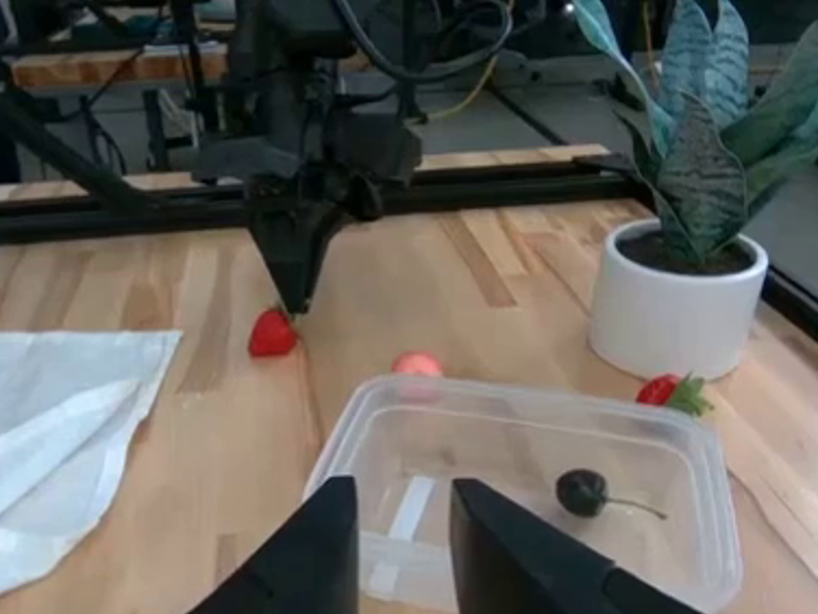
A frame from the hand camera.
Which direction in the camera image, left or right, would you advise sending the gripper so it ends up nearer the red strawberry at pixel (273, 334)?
left

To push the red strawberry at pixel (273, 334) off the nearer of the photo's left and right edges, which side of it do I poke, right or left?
right

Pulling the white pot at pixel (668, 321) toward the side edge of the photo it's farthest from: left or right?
left

